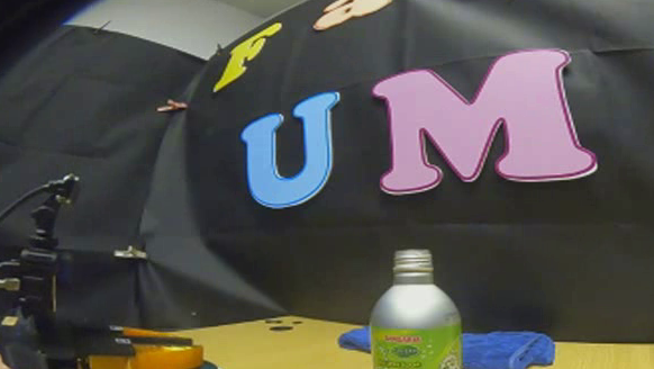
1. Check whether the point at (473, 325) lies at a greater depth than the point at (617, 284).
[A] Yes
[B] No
A
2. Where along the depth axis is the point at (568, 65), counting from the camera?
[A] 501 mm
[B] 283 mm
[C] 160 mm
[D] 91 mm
A
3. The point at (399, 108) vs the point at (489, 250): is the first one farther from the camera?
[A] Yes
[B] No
A
